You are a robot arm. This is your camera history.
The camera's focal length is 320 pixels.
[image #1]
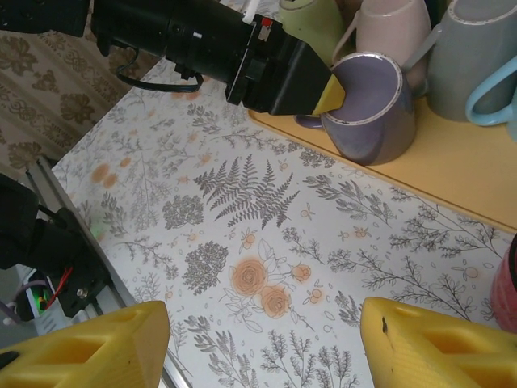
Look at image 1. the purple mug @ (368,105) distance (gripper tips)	23.8 cm
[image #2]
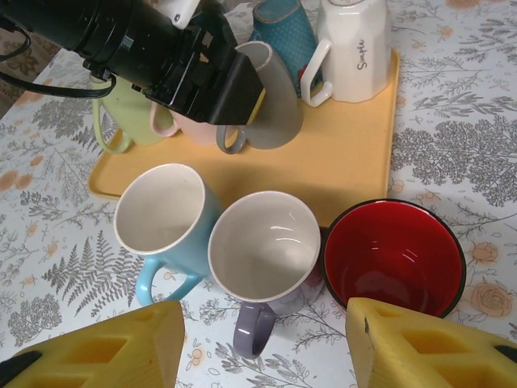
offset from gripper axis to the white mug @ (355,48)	Right by 9.9 cm; up by 7.0 cm
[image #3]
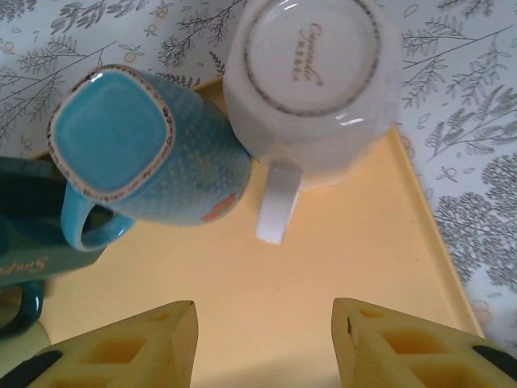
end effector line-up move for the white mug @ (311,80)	Right by 1.6 cm; up by 6.1 cm
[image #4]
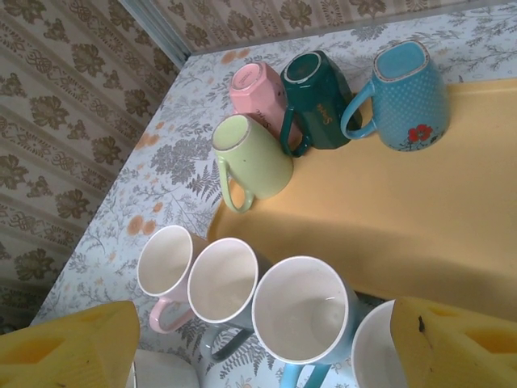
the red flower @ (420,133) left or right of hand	Right
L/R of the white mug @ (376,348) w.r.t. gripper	Right
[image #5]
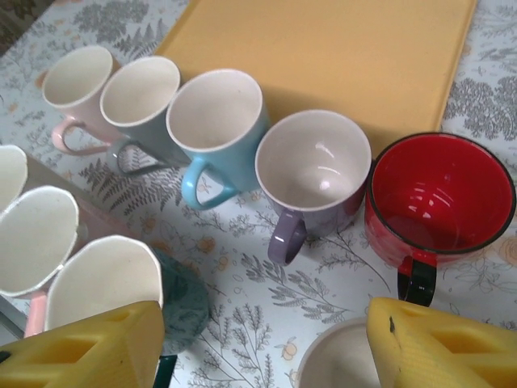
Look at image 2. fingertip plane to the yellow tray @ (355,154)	26.4 cm
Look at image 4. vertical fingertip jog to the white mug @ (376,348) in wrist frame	Down by 14.8 cm
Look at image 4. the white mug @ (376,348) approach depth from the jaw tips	10.6 cm
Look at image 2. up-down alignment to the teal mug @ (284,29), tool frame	Up by 8.9 cm
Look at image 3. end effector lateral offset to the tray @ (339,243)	Right by 5.2 cm
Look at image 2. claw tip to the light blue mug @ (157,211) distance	22.7 cm
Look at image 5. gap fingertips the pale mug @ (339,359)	14.3 cm
